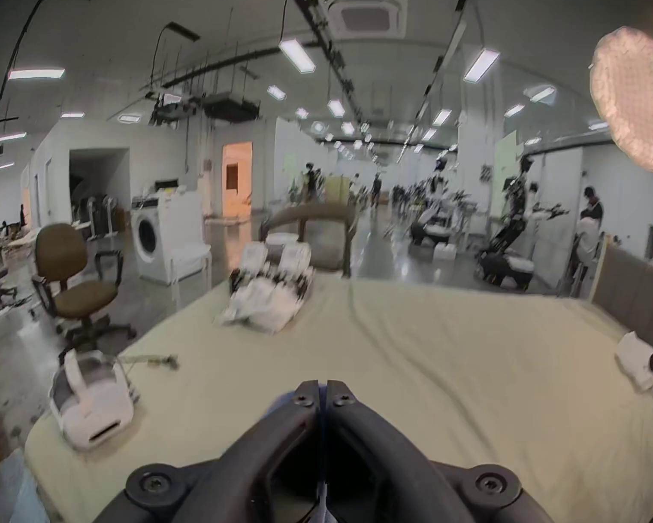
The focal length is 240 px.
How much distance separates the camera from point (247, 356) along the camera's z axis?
21.71 inches

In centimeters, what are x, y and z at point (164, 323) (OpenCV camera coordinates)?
(-52.5, 19.5, 65.9)

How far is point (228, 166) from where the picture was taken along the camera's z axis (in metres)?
6.81

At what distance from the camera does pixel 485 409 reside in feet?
1.22

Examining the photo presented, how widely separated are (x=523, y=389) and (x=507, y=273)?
237.7 cm

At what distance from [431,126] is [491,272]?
631.7 centimetres

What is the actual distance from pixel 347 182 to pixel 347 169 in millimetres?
584

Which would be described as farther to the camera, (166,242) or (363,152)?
(363,152)

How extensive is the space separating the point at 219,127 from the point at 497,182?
25.116 ft

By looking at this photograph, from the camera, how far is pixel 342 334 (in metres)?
0.66

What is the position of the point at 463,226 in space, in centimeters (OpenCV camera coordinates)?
(249.0, -65.9, 398.0)

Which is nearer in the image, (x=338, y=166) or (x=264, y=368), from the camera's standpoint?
(x=264, y=368)

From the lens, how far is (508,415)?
343mm

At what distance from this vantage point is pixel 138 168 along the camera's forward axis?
5018 mm

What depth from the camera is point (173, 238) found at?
200.2 centimetres

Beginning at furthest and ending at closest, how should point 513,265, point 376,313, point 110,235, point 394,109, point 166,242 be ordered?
1. point 394,109
2. point 110,235
3. point 513,265
4. point 166,242
5. point 376,313

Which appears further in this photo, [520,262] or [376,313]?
[520,262]

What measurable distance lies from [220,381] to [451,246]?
3599 millimetres

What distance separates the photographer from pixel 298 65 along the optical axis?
382.1 cm

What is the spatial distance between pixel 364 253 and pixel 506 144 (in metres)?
3.15

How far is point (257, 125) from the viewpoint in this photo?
21.190 feet

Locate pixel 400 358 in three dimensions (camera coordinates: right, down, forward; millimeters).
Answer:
(187, 240, 555)

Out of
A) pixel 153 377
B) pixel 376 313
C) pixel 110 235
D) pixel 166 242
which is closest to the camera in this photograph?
pixel 153 377
